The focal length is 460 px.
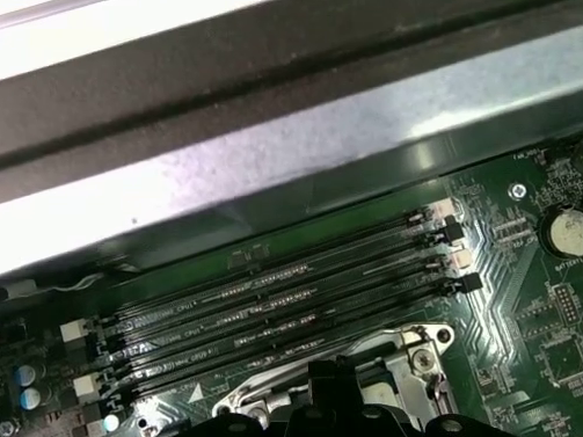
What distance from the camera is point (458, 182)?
19.6cm

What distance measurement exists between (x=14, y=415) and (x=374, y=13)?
209 mm

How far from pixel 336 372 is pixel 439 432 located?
0.043 metres

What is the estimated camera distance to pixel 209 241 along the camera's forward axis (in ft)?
0.626

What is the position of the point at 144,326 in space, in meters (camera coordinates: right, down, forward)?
(-0.059, 0.043, 0.188)

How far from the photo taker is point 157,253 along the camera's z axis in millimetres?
188

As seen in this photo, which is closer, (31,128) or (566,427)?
(31,128)

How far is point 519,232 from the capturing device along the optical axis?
194 millimetres

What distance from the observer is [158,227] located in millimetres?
48

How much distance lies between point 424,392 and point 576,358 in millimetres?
68

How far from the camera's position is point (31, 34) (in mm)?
225

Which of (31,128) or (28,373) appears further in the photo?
(28,373)

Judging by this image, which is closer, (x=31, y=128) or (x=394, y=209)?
(x=31, y=128)

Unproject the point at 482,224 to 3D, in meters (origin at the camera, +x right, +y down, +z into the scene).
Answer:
(0.082, 0.002, 0.194)

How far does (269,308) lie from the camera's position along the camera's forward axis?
0.189 m

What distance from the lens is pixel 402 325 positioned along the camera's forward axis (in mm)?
188

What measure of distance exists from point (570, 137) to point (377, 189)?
93 millimetres

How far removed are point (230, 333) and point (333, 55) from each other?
0.520 feet

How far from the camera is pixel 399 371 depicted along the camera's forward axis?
0.596 feet

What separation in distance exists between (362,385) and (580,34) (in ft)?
0.520

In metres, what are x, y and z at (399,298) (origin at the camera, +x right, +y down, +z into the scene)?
(0.044, 0.033, 0.189)
